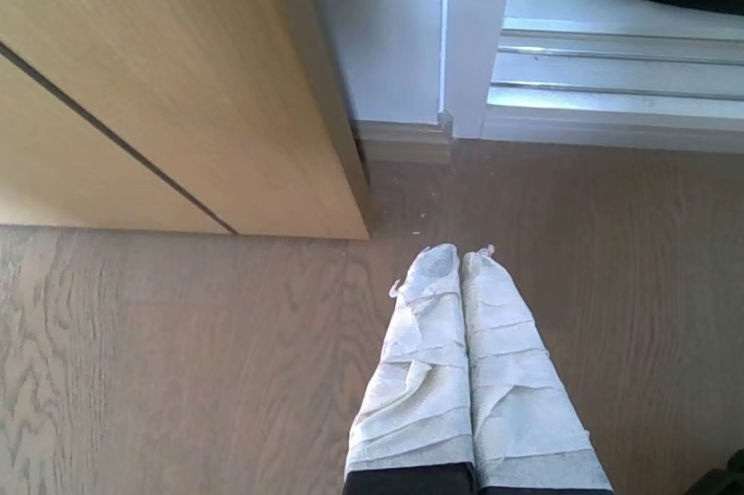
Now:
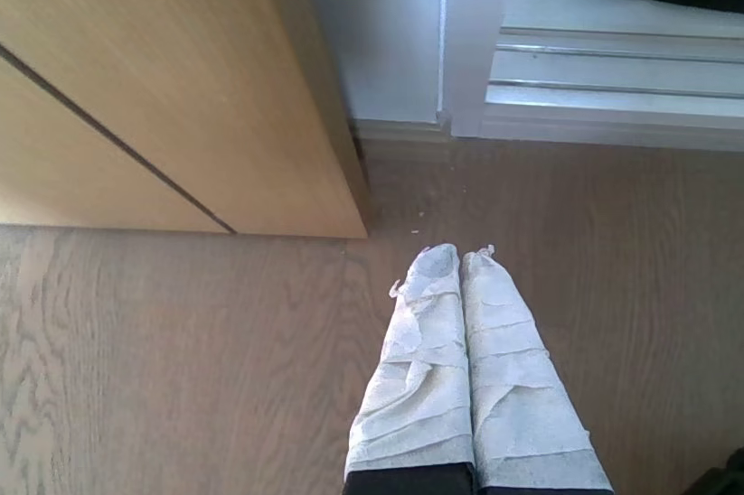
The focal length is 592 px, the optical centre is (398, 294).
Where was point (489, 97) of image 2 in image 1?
[491, 98]
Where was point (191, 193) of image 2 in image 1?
[193, 194]
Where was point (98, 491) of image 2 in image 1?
[99, 491]
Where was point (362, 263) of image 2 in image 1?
[363, 263]
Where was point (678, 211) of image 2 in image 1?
[679, 213]
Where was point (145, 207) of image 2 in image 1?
[147, 207]
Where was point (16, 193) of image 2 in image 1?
[19, 194]
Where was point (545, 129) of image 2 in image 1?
[546, 131]
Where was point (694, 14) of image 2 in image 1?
[695, 16]
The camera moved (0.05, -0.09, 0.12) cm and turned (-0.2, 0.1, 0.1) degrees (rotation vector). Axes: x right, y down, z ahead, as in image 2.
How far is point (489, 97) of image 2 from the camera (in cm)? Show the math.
Match in image 1: (491, 98)
Lens distortion: small
With the camera's turn undone = (491, 98) rotated by (0.2, -0.1, -0.1) degrees = (490, 96)
Shift in x = 490 - 489 = 1 px, too small to triangulate
Depth ≈ 66.5 cm
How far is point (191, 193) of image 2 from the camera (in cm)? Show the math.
Match in image 1: (193, 194)
Lens distortion: small
With the camera's turn undone = (193, 194) rotated by (0.2, -0.1, -0.1) degrees = (192, 192)
Shift in x = 192 - 191 = 1 px, too small to triangulate
Depth ≈ 55.5 cm
